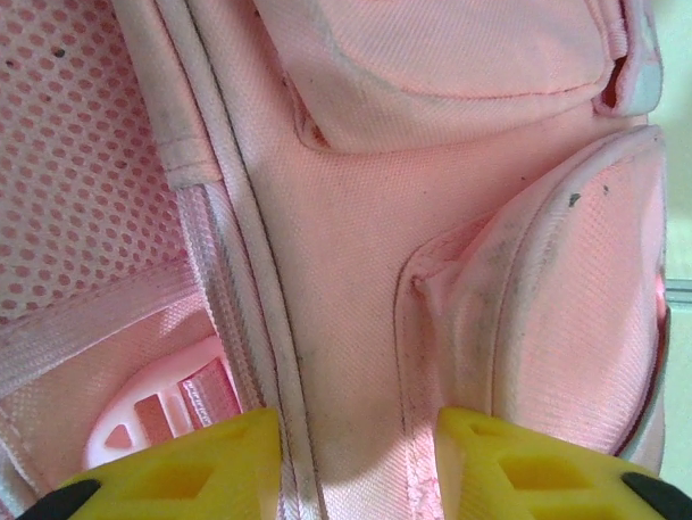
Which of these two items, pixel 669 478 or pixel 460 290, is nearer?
pixel 460 290

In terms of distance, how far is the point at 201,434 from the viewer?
0.08 m

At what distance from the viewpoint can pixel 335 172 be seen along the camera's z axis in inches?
3.56

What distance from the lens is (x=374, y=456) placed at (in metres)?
0.10

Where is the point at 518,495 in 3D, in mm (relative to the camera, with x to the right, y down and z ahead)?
(23, 32, 59)

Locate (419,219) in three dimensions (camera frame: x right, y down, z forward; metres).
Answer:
(0.017, -0.010, 0.104)

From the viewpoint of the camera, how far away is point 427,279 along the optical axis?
10.1 centimetres

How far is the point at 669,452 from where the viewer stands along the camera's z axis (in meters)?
0.60

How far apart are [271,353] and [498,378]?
0.149ft

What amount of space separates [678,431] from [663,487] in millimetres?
725

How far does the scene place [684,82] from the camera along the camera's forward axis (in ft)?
1.35

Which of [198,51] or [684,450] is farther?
[684,450]

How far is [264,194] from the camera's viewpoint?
8.1 centimetres

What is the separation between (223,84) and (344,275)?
4.2cm

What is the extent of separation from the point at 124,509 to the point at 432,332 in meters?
0.07

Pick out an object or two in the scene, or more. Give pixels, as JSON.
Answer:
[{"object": "mesh panel", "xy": [68, 162]}]

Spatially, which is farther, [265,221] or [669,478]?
[669,478]

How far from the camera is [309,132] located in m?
0.08
